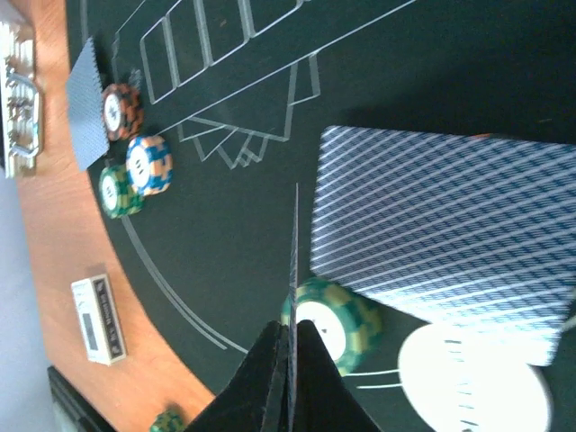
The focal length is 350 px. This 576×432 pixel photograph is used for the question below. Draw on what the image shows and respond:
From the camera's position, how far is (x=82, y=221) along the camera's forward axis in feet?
1.283

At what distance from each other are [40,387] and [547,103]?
879mm

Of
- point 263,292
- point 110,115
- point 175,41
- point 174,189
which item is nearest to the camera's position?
point 263,292

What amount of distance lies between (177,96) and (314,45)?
0.363 ft

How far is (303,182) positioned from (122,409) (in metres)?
0.384

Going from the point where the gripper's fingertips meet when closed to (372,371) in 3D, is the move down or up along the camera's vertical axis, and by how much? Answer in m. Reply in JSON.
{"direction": "down", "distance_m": 0.034}

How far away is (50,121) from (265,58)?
37.0 cm

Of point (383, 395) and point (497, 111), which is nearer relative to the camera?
point (497, 111)

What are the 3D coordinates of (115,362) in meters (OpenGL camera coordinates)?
(-0.191, -0.162, -0.387)

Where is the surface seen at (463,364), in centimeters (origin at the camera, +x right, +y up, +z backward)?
(6.0, -5.1, -12.0)

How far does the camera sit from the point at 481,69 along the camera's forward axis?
0.352 feet

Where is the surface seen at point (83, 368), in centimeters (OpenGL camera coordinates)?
(-28.5, -21.3, -48.4)

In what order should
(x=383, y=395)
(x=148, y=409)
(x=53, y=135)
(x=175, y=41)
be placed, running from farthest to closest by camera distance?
1. (x=53, y=135)
2. (x=148, y=409)
3. (x=175, y=41)
4. (x=383, y=395)

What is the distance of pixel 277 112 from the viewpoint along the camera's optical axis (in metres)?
0.167

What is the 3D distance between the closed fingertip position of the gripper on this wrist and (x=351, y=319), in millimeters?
47

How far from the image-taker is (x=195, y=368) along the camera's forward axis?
0.260 m

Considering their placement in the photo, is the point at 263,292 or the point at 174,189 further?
the point at 174,189

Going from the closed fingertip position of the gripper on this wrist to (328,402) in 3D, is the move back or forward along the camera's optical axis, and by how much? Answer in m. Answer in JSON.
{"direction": "back", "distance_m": 0.042}

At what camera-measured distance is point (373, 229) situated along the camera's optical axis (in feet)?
0.420

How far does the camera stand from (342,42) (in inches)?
5.43

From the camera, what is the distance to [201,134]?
212 millimetres

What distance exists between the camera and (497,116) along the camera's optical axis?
10.6 centimetres

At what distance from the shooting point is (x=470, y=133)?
112mm

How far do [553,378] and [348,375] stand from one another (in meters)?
0.079

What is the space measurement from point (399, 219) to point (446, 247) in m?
0.018

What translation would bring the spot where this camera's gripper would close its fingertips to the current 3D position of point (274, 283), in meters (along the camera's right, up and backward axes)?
(-0.009, -0.002, -0.091)

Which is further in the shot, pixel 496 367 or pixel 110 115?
pixel 110 115
